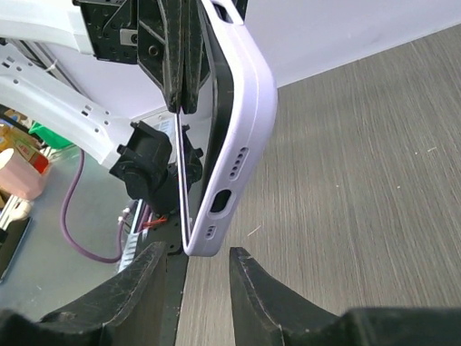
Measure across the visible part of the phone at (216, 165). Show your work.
Actual size ≈ 7.7 cm
Opposite edges: (200, 255), (243, 20)
Apparent size = √((243 − 200)² + (255 − 20)²) = 239 px
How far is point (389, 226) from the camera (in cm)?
40.4
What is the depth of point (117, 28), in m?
0.305
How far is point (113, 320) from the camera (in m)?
0.071
